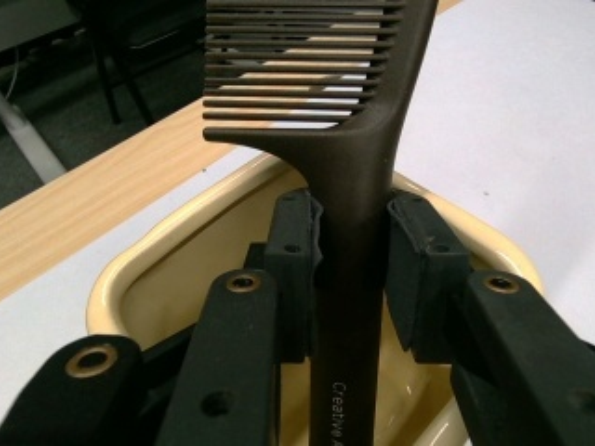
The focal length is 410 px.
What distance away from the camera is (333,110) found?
9.7cm

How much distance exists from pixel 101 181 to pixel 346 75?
0.26 metres

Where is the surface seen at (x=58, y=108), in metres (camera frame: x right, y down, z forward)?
(-0.852, -0.409, 1.489)

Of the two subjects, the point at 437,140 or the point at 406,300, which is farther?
the point at 437,140

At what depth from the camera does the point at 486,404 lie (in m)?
0.07

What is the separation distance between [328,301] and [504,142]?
0.723 feet

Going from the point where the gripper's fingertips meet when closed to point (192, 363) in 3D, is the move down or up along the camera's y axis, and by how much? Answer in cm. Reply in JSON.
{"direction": "down", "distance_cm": 1.7}

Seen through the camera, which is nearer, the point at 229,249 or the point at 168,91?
the point at 229,249

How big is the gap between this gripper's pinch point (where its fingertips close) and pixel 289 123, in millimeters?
35

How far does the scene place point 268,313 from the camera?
0.07 m

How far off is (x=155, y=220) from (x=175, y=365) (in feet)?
0.61

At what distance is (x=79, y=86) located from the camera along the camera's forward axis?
1.57m

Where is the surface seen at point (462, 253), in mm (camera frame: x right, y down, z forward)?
(32, 6, 76)

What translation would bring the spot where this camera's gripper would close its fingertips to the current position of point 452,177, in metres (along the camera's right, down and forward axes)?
(0.081, -0.030, 0.136)

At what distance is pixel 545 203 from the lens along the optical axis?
0.751ft

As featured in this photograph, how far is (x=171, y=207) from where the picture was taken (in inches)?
9.82

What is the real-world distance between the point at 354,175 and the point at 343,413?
6.6 centimetres

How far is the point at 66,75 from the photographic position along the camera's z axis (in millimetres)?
1627

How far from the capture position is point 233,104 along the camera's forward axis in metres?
0.10

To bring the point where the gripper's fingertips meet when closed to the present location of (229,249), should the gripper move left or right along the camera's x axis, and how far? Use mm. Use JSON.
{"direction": "left", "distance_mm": 36}

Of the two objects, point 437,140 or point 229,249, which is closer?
point 229,249

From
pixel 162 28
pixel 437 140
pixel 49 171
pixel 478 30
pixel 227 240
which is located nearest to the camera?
pixel 227 240

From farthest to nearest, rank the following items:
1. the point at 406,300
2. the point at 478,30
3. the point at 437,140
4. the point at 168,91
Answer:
the point at 168,91 → the point at 478,30 → the point at 437,140 → the point at 406,300

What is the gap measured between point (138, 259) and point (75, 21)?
155.1 centimetres

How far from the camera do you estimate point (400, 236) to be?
90mm

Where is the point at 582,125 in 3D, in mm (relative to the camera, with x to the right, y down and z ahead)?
(198, -68, 267)

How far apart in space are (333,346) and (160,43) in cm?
97.4
